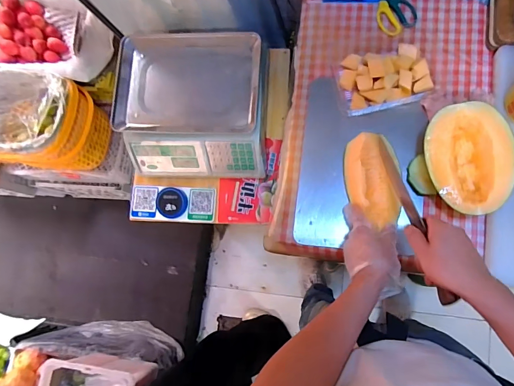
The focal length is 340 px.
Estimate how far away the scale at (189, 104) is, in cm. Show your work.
Edge pixels: (112, 104), (265, 104)
Physical size ≈ 36.4 cm
Size in the image = 265 − 112 = 153 px
Depth = focal length × physical size / size in the image = 340 × 36.4 / 153 = 80.9 cm
